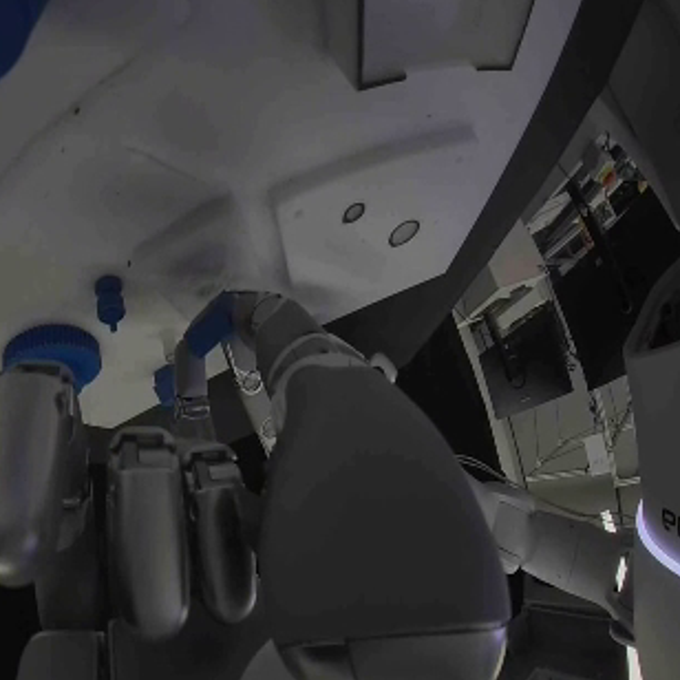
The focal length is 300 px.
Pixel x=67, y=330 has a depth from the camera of 0.114 m.
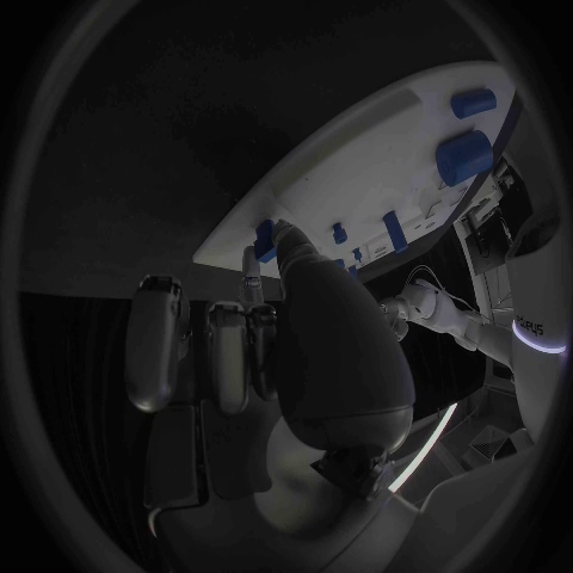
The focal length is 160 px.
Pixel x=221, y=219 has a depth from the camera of 0.129 m.
